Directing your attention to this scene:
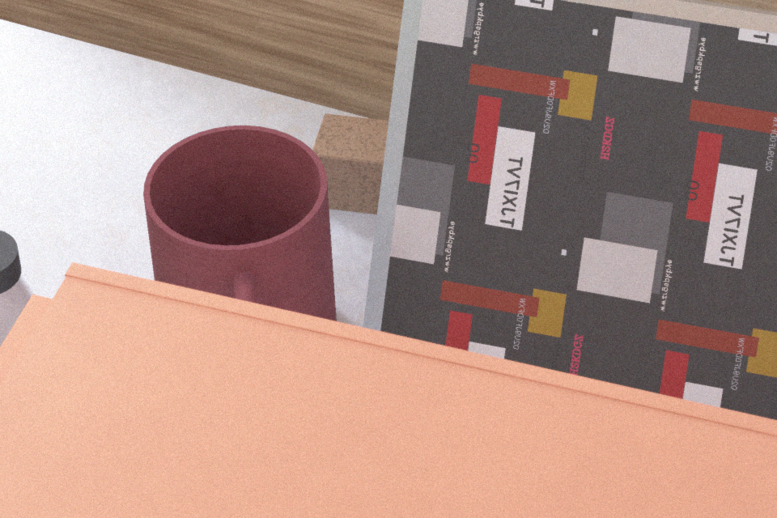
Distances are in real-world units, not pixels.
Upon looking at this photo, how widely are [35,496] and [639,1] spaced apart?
504mm

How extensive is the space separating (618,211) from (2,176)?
35.5 centimetres

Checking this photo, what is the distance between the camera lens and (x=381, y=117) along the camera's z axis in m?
1.529

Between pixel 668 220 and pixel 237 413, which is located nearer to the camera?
pixel 237 413

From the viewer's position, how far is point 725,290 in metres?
1.271

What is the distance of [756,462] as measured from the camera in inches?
33.40

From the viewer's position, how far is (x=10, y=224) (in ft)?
4.666

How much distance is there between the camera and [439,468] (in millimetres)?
851

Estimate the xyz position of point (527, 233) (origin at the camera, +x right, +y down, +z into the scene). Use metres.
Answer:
(0.065, -0.012, 1.291)

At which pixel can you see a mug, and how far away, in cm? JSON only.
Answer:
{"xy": [239, 209], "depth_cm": 135.5}

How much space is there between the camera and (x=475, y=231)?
1.297 m

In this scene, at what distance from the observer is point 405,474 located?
0.850 metres

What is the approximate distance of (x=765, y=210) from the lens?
1260mm

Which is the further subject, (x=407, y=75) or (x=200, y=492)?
(x=407, y=75)

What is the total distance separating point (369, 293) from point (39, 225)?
203 mm

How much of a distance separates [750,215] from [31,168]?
1.321ft

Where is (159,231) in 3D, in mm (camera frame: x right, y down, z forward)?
(-106, -13, 1275)
